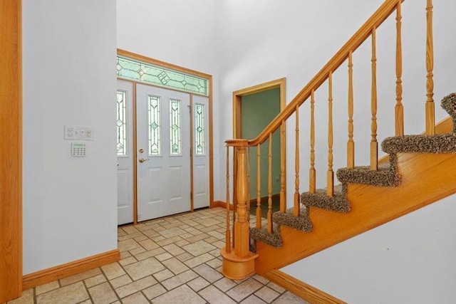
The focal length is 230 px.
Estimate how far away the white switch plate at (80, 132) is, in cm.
193.0
